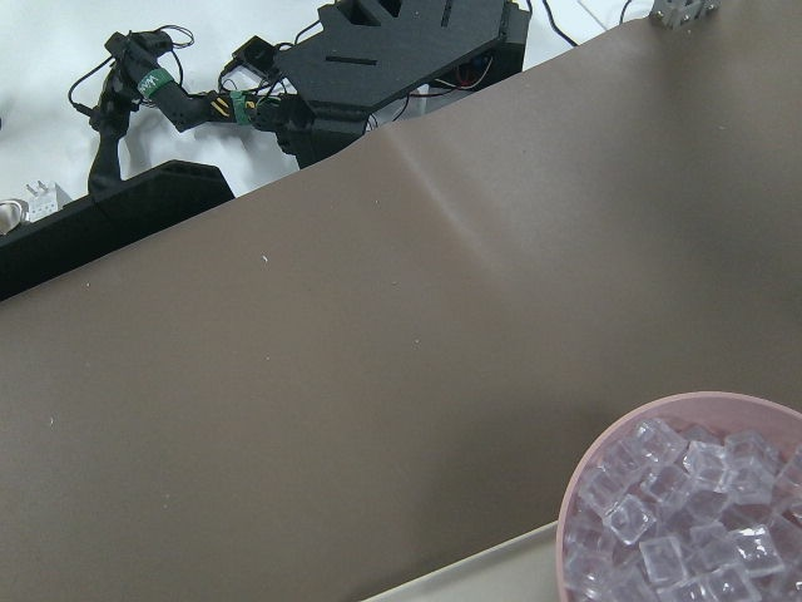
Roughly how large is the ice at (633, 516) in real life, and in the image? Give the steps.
Physical size ≈ 2.6 cm
Edges: (615, 534), (645, 505)
Apparent size = √((645 - 615)² + (534 - 505)²) = 42 px
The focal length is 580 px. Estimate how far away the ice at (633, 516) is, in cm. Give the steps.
Distance from the camera = focal length · physical size / apparent size = 580 · 2.6 / 42 = 35.9 cm
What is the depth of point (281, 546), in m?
0.421
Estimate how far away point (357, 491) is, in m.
0.434
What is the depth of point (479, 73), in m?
0.685
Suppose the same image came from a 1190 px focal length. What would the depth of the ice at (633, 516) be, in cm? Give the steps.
Distance from the camera = focal length · physical size / apparent size = 1190 · 2.6 / 42 = 73.7 cm
